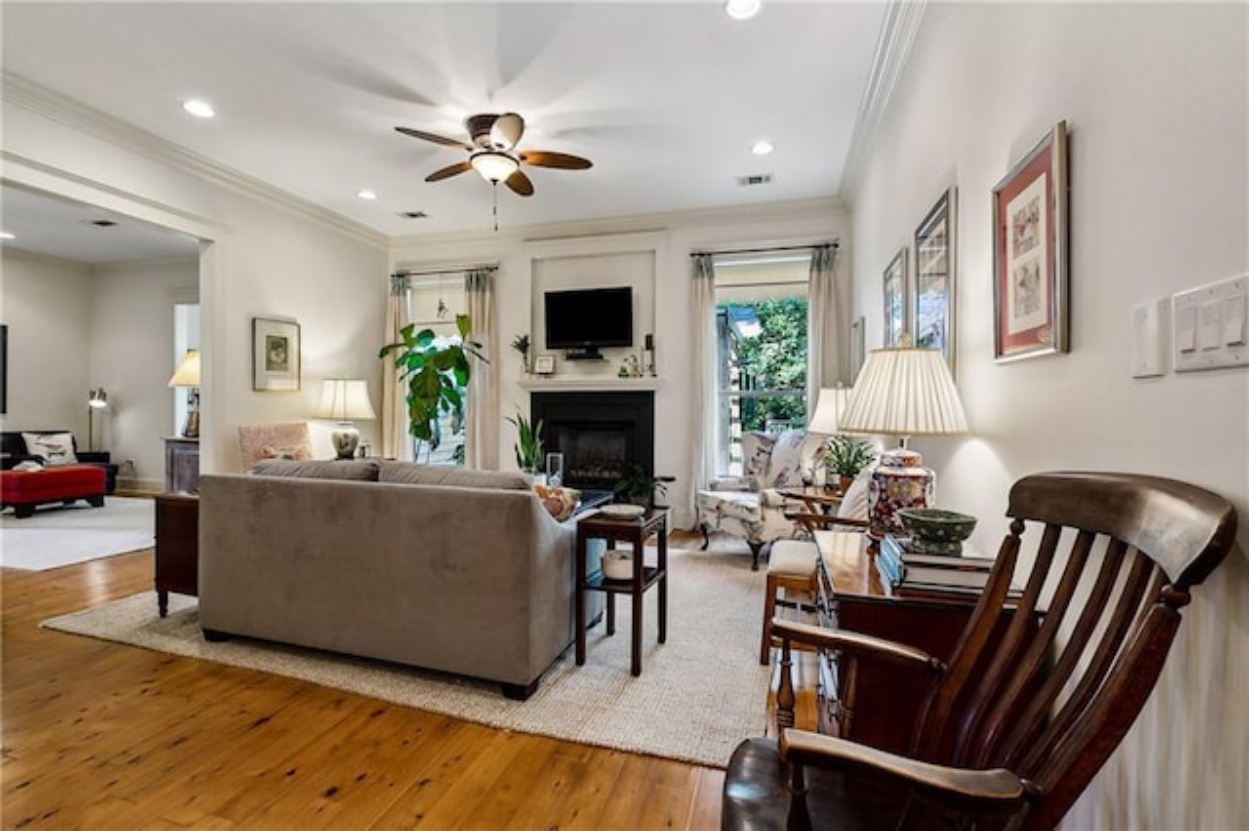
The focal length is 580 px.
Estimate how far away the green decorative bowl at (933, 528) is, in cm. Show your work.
Endpoints: (898, 515), (976, 524)
True size ≈ 18.8 cm
Size in the image = sqrt((976 - 898)^2 + (524 - 515)^2) = 79 px
Distance from the camera = focal length * true size / size in the image = 580 * 18.8 / 79 = 138.0 cm
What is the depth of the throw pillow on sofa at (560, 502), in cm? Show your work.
Endpoints: (535, 494), (580, 494)
True size ≈ 20.1 cm
Size in the image = 580 - 535 = 45 px
Distance from the camera = focal length * true size / size in the image = 580 * 20.1 / 45 = 259.1 cm
